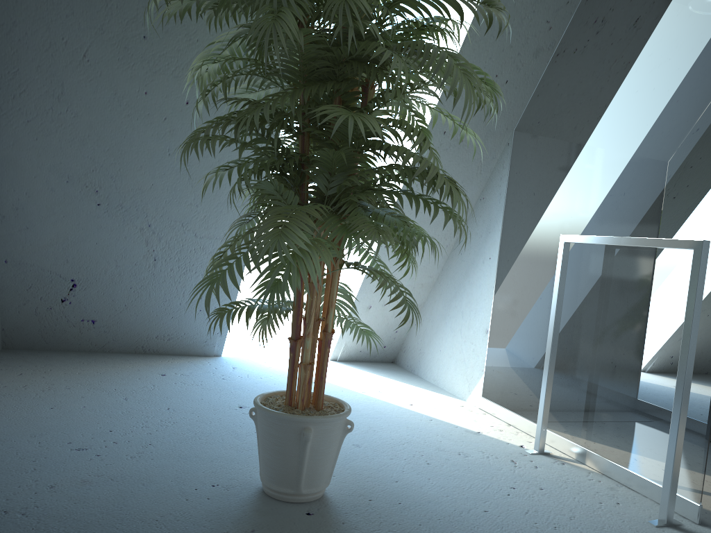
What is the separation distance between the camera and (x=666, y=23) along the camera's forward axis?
2166mm

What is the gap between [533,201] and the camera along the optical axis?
2.77 metres

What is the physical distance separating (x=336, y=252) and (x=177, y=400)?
147 centimetres

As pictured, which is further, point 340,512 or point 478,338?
point 478,338

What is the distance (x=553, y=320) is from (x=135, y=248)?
1.92 metres

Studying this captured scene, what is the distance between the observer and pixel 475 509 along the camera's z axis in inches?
71.2

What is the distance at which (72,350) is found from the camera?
10.8 feet

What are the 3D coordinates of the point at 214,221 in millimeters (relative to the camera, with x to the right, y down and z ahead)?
(-673, -213, 2934)

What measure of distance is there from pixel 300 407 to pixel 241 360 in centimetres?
185

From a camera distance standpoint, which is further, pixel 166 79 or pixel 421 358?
pixel 421 358

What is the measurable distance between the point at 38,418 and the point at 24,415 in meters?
0.06

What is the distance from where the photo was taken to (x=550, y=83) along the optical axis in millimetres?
2739

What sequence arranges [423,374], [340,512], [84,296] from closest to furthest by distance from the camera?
[340,512] < [84,296] < [423,374]

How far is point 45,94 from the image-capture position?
2369 millimetres

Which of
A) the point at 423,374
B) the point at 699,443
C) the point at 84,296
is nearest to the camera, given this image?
the point at 699,443

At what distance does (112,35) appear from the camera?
7.49 feet

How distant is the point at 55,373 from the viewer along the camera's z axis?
2792mm

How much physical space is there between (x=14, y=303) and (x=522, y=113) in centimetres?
261

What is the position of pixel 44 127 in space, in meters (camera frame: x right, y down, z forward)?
(-1.24, -0.55, 2.45)

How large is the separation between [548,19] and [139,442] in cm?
233

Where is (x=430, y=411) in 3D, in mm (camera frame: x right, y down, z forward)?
(346, 674, 2854)

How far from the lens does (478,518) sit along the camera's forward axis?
175 cm

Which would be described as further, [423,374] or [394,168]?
[423,374]
